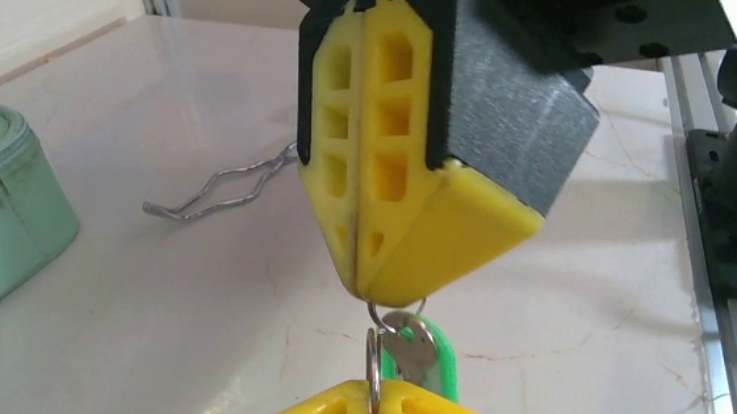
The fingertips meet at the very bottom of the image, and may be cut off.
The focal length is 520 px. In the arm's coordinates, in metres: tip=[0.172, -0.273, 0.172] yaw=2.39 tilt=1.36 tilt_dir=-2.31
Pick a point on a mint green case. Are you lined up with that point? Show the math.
Mint green case: at (12, 218)
Where the gripper would land, going straight down: (375, 409)
Error right in the image ~ -0.229 m
Error up in the image ~ 0.198 m
Image right, in the arm's axes = (cos(yaw), sin(yaw)) = (cos(2.39), sin(2.39)) = (-0.731, 0.683)
Image up, in the arm's axes = (-sin(yaw), cos(yaw)) = (-0.683, -0.731)
Move = error right * image right + error up * image up = -0.229 * (-0.731, 0.683) + 0.198 * (-0.683, -0.731) = (0.032, -0.301) m
Goal = tip + move = (0.172, -0.273) + (0.032, -0.301) = (0.204, -0.574) m
Length of the move = sqrt(0.032**2 + (-0.301)**2) = 0.303 m
Lined up (within 0.02 m)? 0.303 >= 0.02, so no
